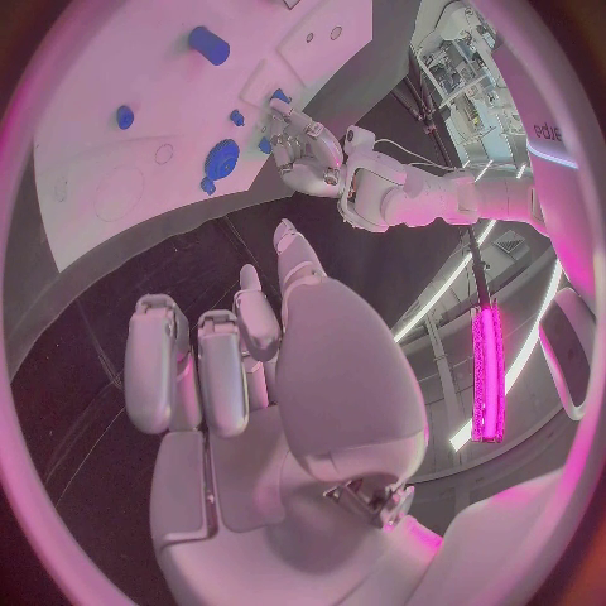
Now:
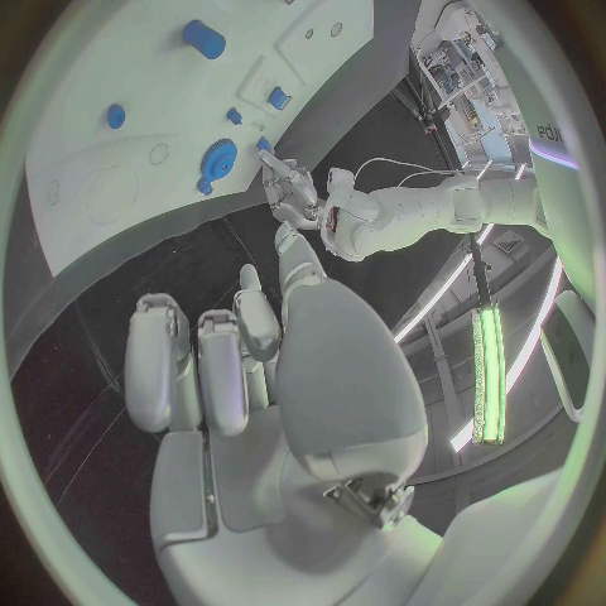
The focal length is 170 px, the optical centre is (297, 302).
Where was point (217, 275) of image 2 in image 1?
[219, 274]
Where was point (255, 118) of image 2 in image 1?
[257, 119]
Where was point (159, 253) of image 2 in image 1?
[161, 251]
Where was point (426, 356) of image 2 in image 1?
[426, 355]
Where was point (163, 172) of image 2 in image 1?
[168, 171]
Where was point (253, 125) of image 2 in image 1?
[254, 126]
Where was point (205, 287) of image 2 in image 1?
[206, 285]
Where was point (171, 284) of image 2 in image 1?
[172, 282]
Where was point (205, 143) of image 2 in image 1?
[208, 143]
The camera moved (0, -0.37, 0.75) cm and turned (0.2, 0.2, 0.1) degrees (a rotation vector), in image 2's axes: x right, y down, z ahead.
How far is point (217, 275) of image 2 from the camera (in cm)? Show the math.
Same point in image 1: (219, 274)
Lens distortion: small
Corrected for the turn = (219, 274) rotated by (-0.2, -0.2, -0.1) degrees = (218, 275)
Disparity in x = 218 - 217 = 1 px, too small to triangulate
Estimated depth ~ 79.3 cm
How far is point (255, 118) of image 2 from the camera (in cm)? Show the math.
Same point in image 1: (257, 119)
Lens distortion: too large to triangulate
Estimated depth ~ 19.9 cm
